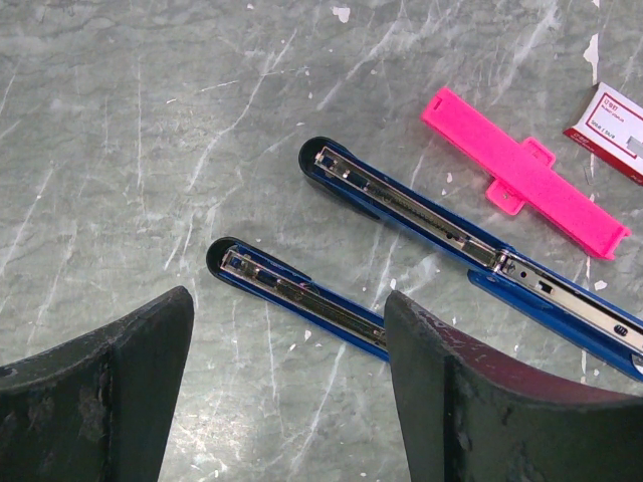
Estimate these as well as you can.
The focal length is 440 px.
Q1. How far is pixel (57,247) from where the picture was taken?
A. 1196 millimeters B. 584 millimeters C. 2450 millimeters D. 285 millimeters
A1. D.

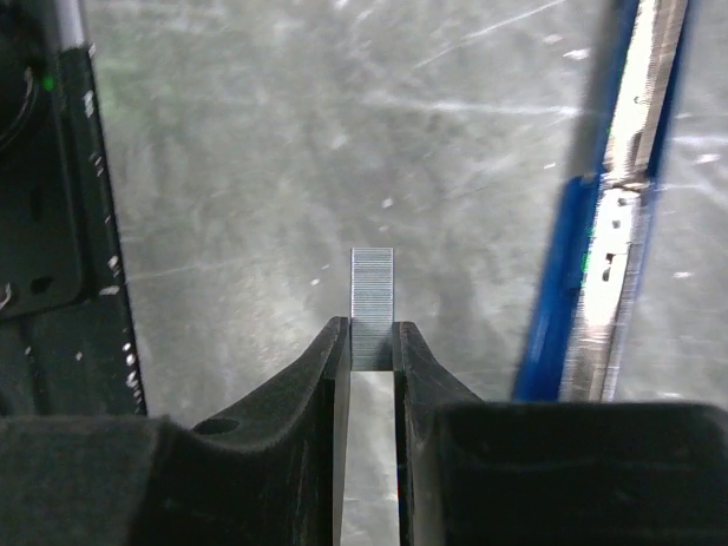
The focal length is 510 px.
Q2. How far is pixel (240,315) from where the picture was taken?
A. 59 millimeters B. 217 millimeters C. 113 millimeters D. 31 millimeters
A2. B.

